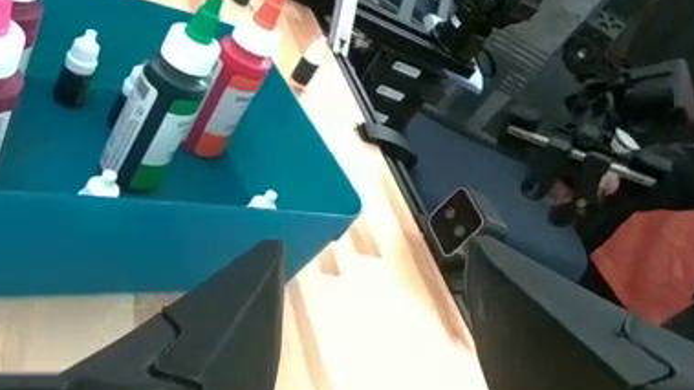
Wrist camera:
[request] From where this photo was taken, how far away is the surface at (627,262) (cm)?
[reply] ~240.4cm
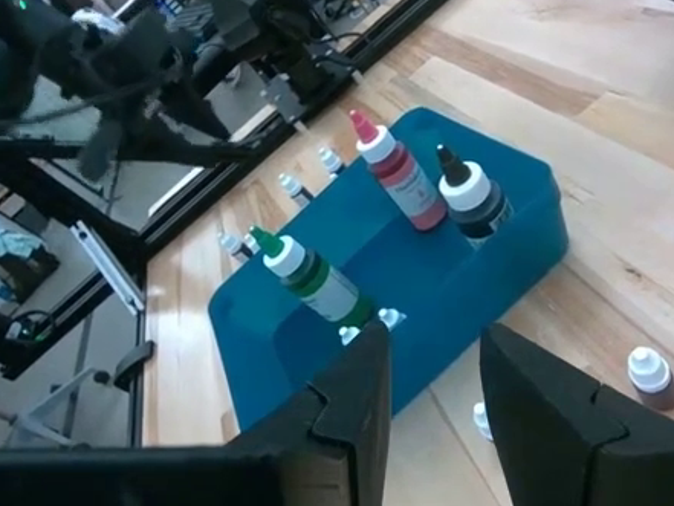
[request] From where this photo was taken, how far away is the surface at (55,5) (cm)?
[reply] ~47.2cm
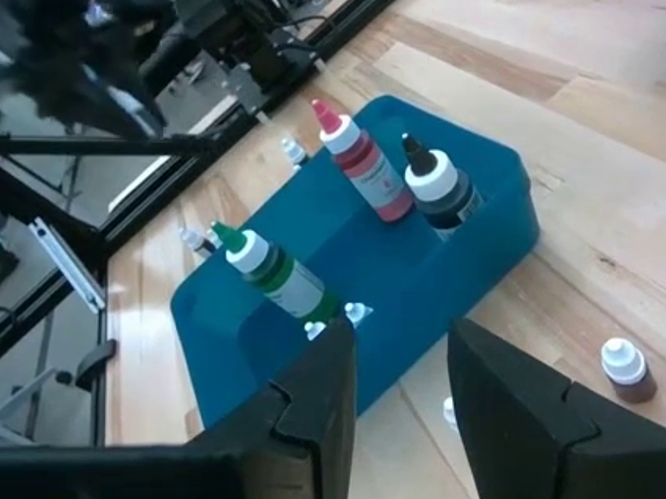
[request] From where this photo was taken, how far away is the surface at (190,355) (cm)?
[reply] ~37.7cm
